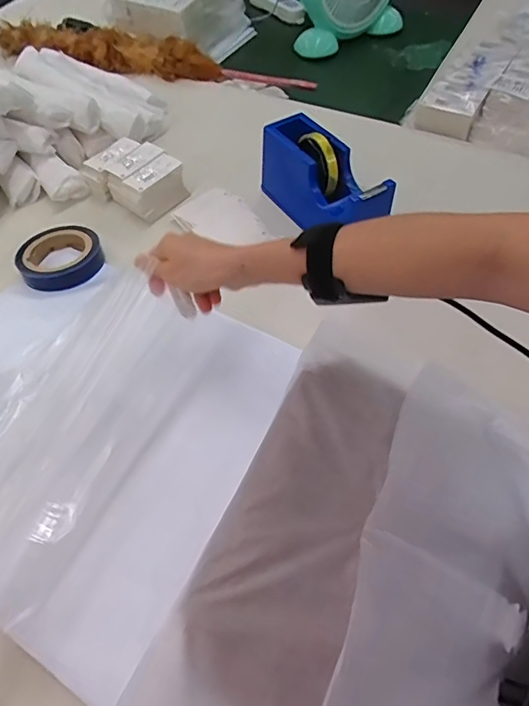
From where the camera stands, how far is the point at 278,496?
1.329 feet

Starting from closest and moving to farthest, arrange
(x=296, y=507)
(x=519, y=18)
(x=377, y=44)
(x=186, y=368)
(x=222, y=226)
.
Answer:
(x=296, y=507)
(x=186, y=368)
(x=222, y=226)
(x=519, y=18)
(x=377, y=44)

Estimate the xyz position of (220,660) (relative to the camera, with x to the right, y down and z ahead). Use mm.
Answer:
(-32, 218, 339)

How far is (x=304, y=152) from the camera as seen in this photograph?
0.633 m

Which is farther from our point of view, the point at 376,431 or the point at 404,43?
the point at 404,43

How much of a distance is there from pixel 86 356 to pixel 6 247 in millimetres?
335

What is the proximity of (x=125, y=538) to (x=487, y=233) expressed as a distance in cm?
40.4

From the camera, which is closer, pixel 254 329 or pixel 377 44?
pixel 254 329

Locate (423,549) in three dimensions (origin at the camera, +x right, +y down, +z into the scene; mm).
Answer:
(130, 161, 402)

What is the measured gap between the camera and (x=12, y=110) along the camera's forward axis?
2.260 feet

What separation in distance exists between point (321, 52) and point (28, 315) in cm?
88.5

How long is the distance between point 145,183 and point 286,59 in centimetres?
65.8

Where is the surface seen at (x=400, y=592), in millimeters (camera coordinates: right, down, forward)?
(104, 183, 374)

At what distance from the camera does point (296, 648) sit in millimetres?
347

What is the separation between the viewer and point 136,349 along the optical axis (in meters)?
0.519

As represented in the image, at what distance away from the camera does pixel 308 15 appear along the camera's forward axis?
1041 mm

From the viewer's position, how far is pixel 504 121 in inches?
30.92

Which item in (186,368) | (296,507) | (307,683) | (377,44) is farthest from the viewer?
(377,44)

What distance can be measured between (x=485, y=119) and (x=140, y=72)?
65.4cm

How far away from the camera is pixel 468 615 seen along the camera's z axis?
15.14 inches

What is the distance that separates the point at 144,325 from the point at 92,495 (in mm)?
187

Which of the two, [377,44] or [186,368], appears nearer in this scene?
[186,368]

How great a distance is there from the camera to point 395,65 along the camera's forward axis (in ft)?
3.413
